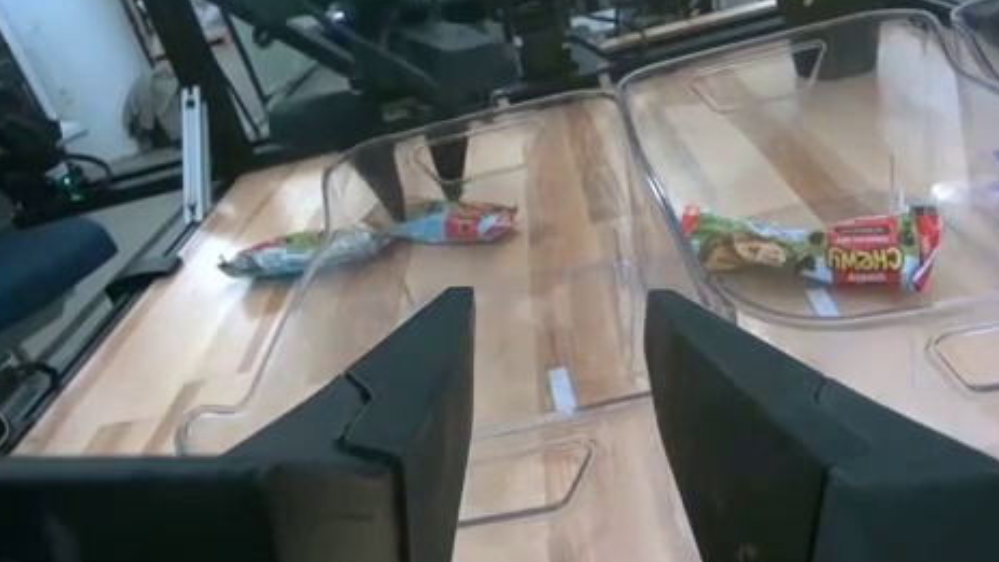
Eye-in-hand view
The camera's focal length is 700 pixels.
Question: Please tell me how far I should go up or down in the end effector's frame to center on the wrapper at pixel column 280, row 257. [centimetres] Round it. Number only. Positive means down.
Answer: 17

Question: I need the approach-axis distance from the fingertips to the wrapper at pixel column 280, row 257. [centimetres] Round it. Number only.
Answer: 37

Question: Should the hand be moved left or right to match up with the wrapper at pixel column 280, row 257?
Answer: left

